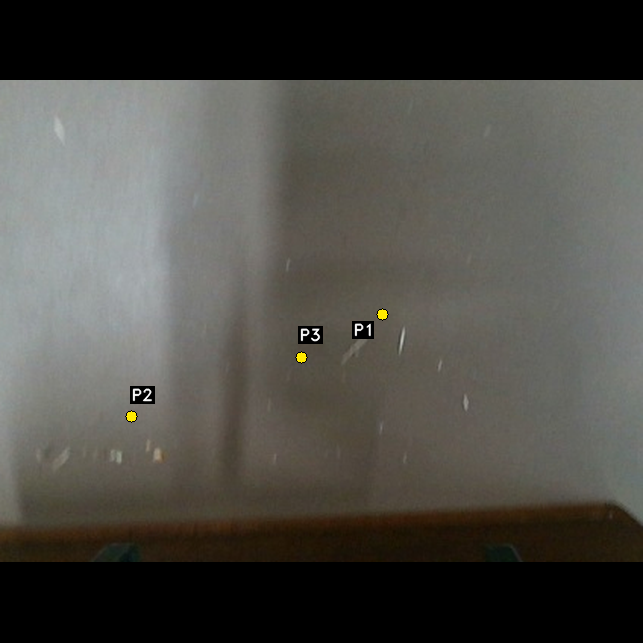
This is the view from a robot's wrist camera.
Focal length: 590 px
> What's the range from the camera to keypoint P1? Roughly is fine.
273 millimeters.
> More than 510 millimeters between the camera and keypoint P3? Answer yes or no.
No.
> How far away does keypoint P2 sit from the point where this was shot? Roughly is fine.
266 millimeters.
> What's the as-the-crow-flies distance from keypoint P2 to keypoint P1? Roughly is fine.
124 millimeters.
